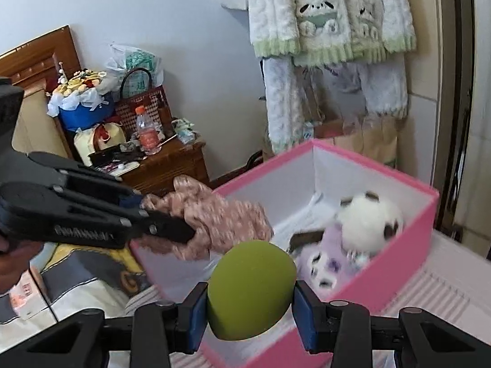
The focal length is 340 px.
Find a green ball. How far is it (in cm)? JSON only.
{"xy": [252, 281], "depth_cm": 13.1}
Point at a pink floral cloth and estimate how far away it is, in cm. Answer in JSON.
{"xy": [222, 222], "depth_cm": 25.2}
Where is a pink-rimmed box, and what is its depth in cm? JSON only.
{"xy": [299, 188], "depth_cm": 49.4}
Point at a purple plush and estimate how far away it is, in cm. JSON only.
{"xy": [325, 267], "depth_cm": 35.8}
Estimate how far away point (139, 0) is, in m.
1.12
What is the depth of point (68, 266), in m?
0.86
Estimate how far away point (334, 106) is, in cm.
154.2
